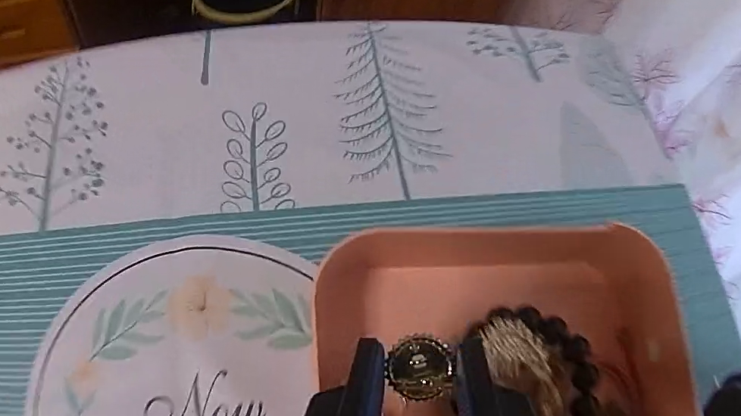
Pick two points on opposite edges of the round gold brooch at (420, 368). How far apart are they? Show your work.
Real size ≈ 2.0 cm
Endpoints: (420, 334), (420, 402)
Size in pixels = 402 - 334 = 68 px
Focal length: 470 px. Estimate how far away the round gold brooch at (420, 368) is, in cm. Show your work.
Distance from the camera = focal length × real size / size in pixels = 470 × 2.0 / 68 = 13.8 cm
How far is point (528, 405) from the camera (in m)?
0.094
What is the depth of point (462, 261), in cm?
23.4
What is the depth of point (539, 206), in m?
0.272
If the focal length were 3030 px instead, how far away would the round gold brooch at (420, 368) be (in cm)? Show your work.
Distance from the camera = focal length × real size / size in pixels = 3030 × 2.0 / 68 = 89.1 cm
